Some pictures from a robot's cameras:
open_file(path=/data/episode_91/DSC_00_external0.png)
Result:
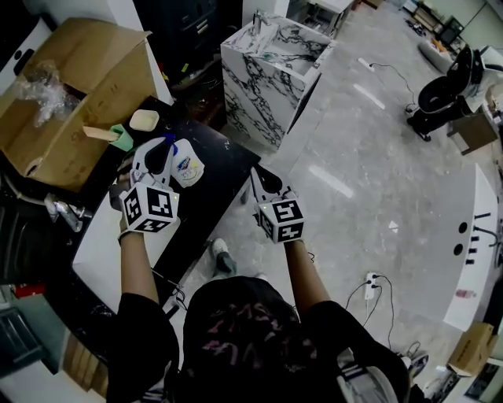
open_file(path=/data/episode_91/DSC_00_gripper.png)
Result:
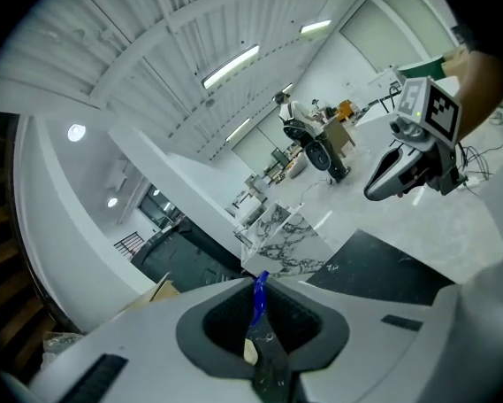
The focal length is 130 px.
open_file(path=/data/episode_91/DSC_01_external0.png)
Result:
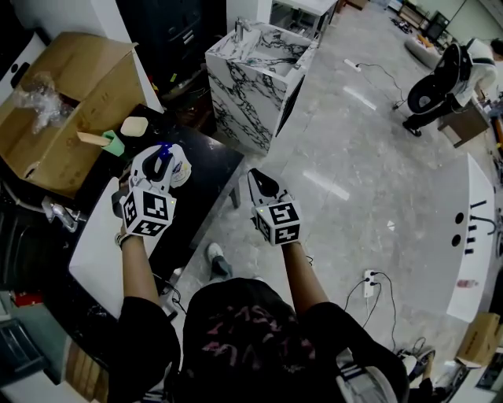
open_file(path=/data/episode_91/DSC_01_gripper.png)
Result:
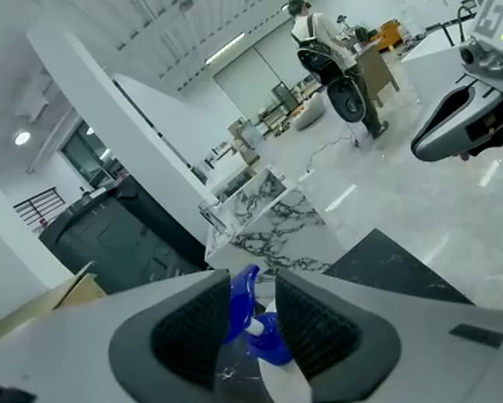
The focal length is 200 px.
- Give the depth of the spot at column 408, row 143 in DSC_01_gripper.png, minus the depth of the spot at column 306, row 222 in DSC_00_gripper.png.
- 0.850 m
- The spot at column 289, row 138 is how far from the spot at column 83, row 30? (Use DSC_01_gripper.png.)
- approx. 3.841 m
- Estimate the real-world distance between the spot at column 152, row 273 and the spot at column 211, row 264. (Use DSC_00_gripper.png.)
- approx. 0.457 m
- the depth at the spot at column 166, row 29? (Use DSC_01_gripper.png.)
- approx. 2.022 m
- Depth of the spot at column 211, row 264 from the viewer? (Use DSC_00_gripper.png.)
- approx. 1.004 m
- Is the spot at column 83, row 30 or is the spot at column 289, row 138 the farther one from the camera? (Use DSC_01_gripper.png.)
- the spot at column 289, row 138
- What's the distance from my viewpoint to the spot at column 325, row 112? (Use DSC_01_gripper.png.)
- approx. 3.759 m
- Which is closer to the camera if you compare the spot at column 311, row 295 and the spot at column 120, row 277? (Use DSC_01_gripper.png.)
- the spot at column 311, row 295
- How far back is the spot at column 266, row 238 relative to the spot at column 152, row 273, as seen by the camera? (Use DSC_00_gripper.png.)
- approx. 0.527 m
